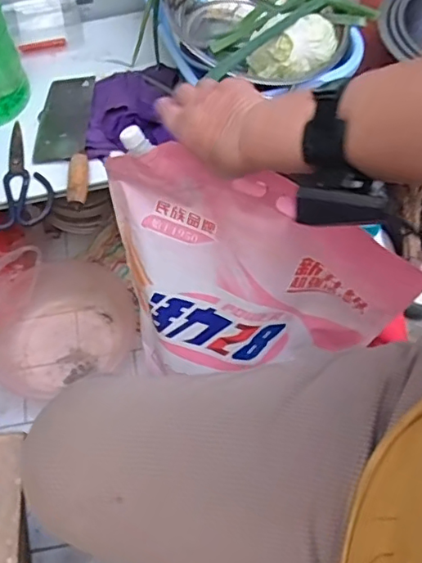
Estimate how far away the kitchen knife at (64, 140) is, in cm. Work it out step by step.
Opposite edges: (77, 77), (69, 203)
Real size across the view ≈ 18.4 cm
Apparent size = sqrt((77 - 69)^2 + (203 - 77)^2) = 126 px
Focal length ≈ 550 px
Distance = focal length * real size / apparent size = 550 * 18.4 / 126 = 80.3 cm
